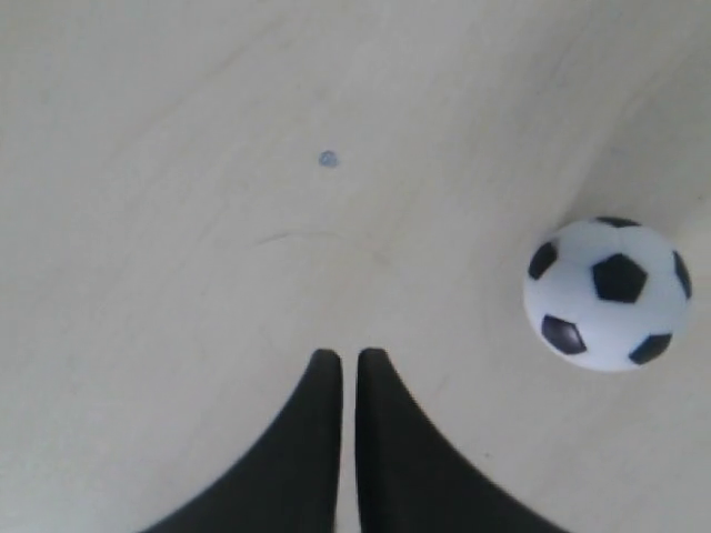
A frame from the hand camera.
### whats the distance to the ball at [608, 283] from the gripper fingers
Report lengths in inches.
2.3 in

